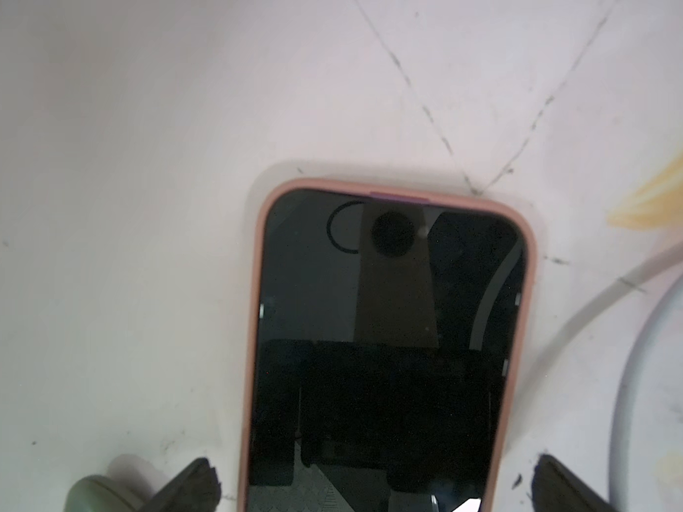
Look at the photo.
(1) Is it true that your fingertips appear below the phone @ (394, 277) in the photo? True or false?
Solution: true
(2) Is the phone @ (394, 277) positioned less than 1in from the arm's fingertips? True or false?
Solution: false
